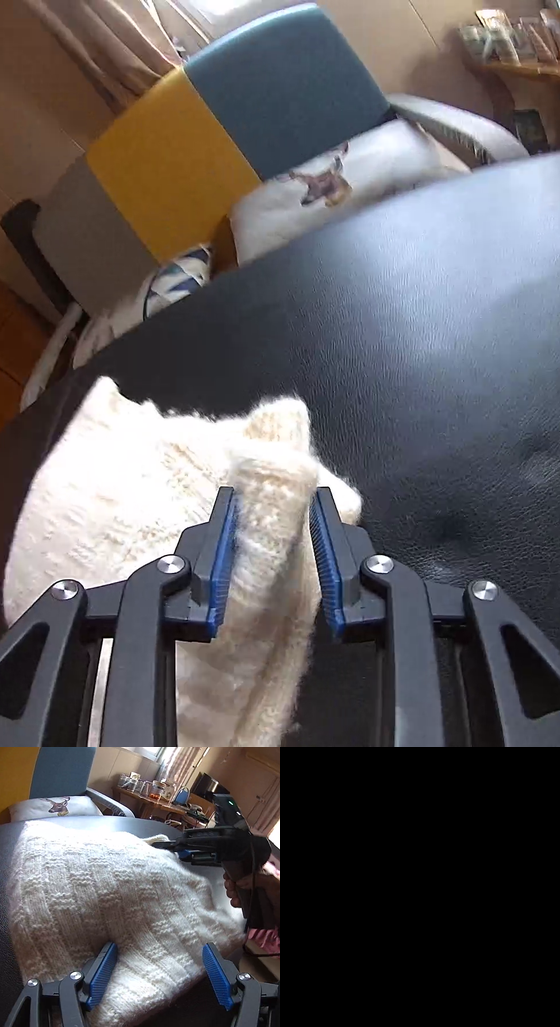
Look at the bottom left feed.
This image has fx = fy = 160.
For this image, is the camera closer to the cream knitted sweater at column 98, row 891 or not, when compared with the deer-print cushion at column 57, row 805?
yes

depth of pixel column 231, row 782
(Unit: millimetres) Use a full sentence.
The z-distance from the camera to pixel column 231, row 782 is 2049 millimetres.

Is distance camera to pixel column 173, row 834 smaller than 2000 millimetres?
yes

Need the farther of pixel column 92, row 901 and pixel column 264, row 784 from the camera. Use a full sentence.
Of pixel column 92, row 901 and pixel column 264, row 784, the more distant from the viewpoint is pixel column 264, row 784.

